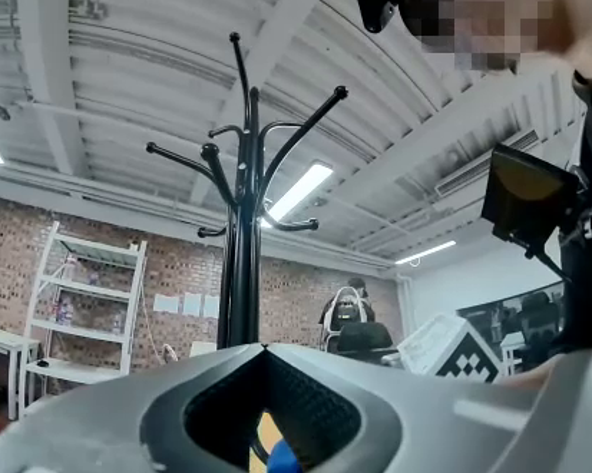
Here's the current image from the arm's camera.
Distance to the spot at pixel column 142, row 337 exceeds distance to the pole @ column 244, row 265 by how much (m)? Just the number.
1.74

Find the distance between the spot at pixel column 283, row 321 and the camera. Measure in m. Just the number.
3.26

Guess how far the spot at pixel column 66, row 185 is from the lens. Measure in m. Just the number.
1.70

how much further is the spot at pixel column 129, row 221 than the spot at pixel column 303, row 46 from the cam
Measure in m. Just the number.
1.03

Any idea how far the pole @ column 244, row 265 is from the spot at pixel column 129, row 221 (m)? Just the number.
2.97

